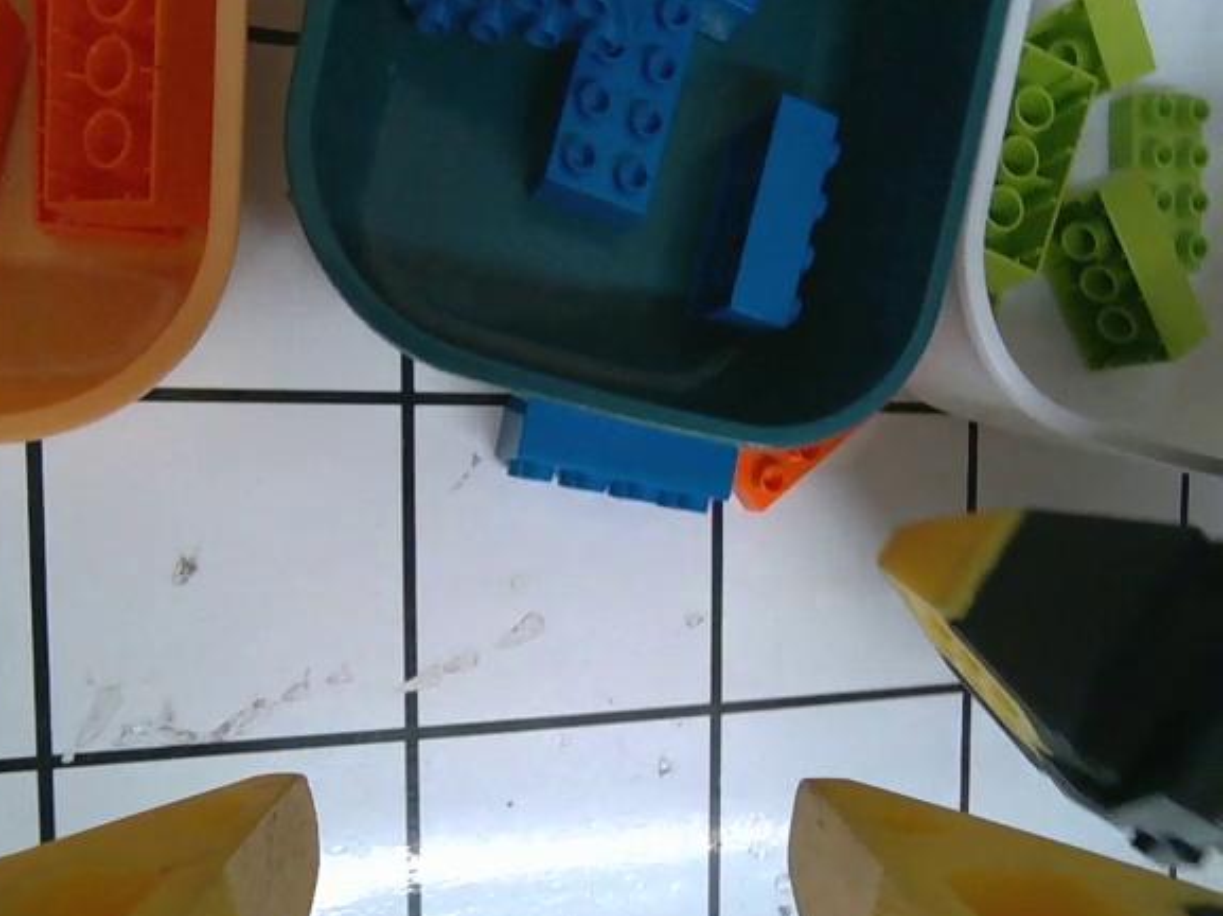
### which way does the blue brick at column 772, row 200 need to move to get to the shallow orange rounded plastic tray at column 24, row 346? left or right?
Left.

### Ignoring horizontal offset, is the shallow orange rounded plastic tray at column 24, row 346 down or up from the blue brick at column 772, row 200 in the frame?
Down.

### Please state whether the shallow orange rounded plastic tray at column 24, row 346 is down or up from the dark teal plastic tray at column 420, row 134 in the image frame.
Down.

